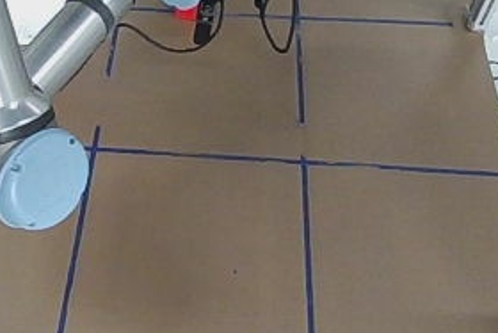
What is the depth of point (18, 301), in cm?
107.6
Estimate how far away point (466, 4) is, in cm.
146.4
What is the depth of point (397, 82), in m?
1.358
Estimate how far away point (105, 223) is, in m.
1.161
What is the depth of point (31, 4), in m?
1.297
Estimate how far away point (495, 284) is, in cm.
109.4
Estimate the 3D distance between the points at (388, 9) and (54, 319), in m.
1.000
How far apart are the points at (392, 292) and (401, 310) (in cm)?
3.3
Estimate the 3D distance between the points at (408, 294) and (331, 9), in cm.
69.6
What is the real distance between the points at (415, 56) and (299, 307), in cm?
65.0
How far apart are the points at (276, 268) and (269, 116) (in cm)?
33.2
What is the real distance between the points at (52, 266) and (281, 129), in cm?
51.2
